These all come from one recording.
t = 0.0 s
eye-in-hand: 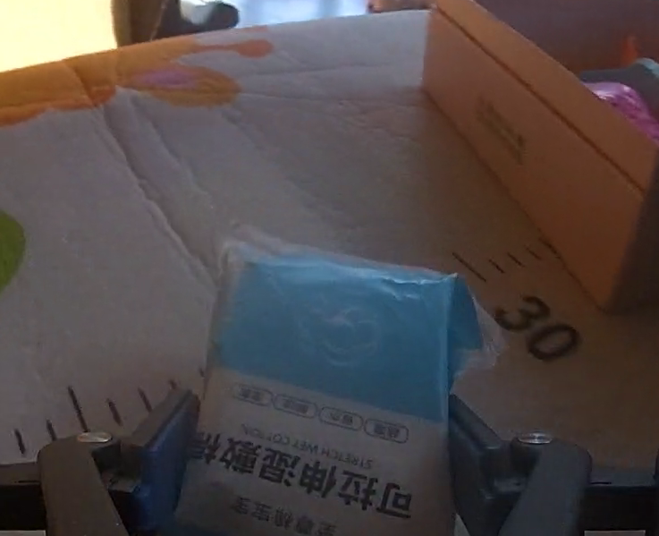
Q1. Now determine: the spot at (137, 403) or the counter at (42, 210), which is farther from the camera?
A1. It's the counter at (42, 210).

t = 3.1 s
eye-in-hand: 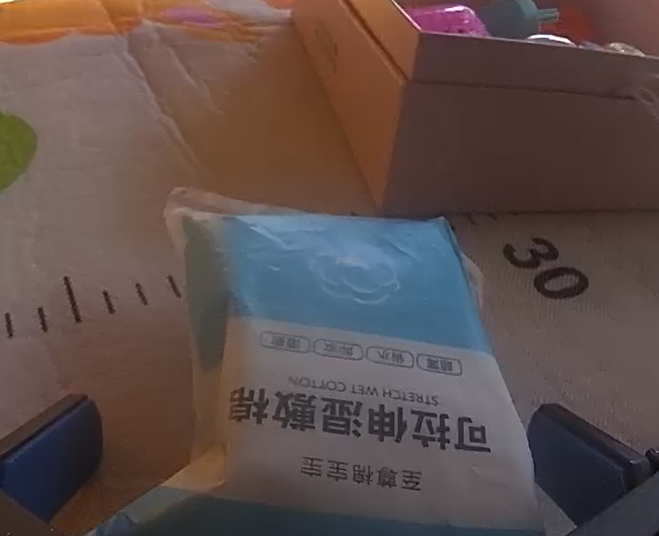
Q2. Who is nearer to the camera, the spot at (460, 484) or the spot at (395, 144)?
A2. The spot at (460, 484), it seems.

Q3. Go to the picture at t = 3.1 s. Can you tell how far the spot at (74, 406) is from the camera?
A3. Looks like 12.4 cm.

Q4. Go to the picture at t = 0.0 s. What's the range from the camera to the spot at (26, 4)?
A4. Somewhere near 75.7 cm.

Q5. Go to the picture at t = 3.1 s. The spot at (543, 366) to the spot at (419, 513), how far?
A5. Around 9.7 cm, point to point.

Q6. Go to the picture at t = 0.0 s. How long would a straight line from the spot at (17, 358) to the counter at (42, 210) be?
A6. The distance is about 8.6 cm.

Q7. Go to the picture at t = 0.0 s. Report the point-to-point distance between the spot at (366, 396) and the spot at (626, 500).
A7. Approximately 5.2 cm.

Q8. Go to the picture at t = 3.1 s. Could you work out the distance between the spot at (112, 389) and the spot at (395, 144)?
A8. Roughly 11.9 cm in a straight line.

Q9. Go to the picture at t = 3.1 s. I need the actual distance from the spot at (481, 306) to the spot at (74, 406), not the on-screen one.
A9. It comes to 13.0 cm.

